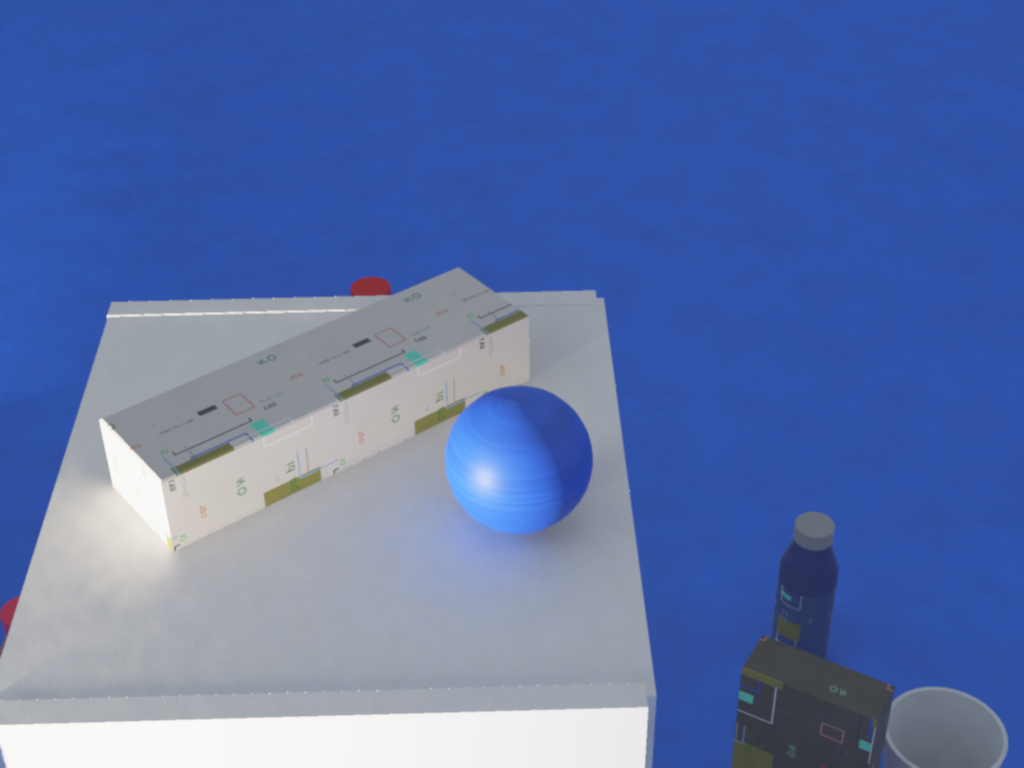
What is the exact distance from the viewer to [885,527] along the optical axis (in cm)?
141.2

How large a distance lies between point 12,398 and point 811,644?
2.705ft

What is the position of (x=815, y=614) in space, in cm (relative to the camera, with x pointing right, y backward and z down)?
(23.6, -123.6, 17.9)

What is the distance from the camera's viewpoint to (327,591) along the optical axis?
59.3cm

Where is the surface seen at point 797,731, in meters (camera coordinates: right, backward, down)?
(0.189, -1.052, 0.230)

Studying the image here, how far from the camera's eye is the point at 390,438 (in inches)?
25.90

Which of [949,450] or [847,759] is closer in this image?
[847,759]

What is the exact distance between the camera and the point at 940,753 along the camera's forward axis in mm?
1161

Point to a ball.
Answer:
[519,459]

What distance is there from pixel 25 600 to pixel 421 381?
0.580ft

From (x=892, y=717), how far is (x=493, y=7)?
4.839 ft

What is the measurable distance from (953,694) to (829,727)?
148mm

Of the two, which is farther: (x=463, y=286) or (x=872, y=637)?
(x=872, y=637)

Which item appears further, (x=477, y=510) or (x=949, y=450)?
(x=949, y=450)

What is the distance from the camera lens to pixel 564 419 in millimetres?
593

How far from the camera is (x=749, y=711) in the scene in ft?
3.498

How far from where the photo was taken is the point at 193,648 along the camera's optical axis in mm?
570

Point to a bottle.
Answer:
[807, 586]

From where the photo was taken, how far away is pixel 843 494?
4.752ft
